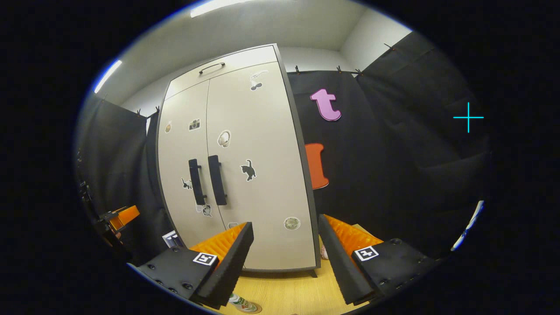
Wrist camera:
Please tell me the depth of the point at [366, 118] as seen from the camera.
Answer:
81.5 cm
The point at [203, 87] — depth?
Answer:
36.7 cm
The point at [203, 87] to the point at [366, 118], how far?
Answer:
99.0 cm
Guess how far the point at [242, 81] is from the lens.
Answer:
35.8 cm
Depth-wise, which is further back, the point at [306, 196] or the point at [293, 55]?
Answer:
the point at [293, 55]
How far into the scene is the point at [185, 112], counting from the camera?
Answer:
36.6 cm
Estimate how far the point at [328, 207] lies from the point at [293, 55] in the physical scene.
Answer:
163.5 cm
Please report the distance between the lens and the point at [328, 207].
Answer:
84.7 cm
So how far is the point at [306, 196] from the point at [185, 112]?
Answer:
48.8 cm
